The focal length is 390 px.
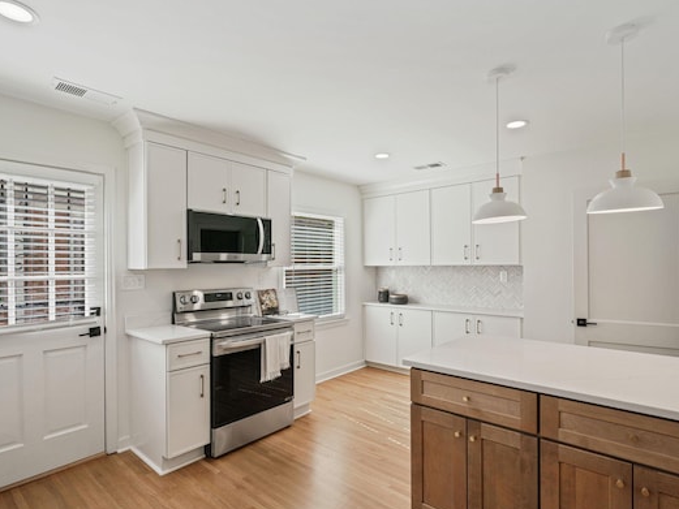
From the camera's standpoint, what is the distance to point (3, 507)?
2301mm

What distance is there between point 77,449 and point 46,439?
0.23 m

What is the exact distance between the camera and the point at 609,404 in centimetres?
146

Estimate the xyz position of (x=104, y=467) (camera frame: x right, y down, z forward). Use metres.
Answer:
(-1.66, 1.51, 2.74)

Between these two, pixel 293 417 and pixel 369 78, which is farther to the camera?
pixel 293 417

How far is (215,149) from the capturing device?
3.33 m

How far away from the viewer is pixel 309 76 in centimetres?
229

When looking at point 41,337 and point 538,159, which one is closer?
point 41,337

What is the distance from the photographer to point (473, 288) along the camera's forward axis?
477cm

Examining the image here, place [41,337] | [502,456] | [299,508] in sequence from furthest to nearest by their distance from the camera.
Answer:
[41,337], [299,508], [502,456]

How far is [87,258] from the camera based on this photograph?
2908 mm

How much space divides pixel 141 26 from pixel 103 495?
267 cm

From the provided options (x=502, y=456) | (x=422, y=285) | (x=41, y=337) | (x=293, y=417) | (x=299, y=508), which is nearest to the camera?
(x=502, y=456)

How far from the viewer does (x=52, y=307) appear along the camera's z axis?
2.73m

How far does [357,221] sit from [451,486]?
3880mm

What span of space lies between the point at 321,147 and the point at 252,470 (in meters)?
2.74

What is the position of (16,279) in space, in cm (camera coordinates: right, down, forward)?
(-211, 16, 257)

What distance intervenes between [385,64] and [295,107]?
815mm

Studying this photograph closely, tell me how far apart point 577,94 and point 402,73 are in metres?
1.22

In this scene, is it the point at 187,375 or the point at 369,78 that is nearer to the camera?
the point at 369,78

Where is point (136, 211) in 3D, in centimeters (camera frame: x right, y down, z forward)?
(-155, -33, 299)

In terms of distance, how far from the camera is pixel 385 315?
203 inches

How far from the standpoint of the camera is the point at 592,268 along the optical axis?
331 centimetres
